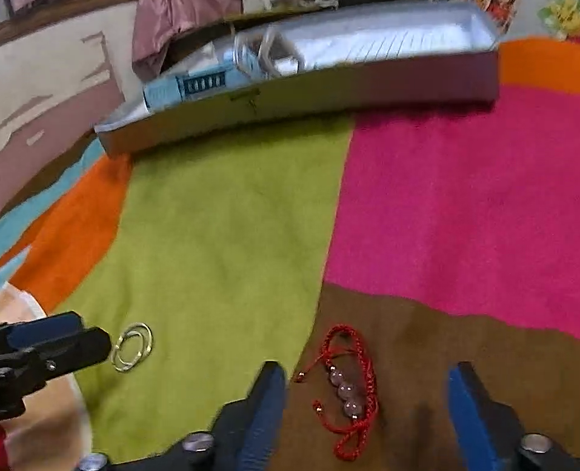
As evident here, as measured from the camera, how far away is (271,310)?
19.3 centimetres

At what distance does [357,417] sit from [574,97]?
0.225 metres

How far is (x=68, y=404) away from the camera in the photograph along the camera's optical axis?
7.44 inches

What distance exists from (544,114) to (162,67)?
4.209ft

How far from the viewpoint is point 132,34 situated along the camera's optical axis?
111.4cm

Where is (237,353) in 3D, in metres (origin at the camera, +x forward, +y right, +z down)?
(0.183, -0.028, 0.059)

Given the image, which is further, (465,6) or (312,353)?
(465,6)

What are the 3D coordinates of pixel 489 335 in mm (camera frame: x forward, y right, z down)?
(128, 78, 39)

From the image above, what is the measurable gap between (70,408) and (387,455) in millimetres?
192

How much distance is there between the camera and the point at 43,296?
26.9 cm

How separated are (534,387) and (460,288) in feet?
0.178

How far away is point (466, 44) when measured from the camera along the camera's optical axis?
270mm

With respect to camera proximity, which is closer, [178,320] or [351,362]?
[351,362]

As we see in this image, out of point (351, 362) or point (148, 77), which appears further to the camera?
point (148, 77)

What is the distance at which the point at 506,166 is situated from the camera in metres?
0.166

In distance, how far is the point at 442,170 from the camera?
0.588ft

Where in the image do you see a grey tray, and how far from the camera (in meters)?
(337,88), 0.211 meters

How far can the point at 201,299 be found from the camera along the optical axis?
220 millimetres
